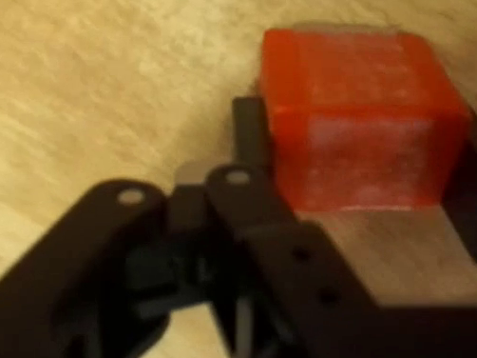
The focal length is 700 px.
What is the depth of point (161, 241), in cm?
11.4
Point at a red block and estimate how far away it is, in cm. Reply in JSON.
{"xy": [365, 105], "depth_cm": 14.7}
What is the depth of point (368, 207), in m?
0.156
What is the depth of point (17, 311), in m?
0.090
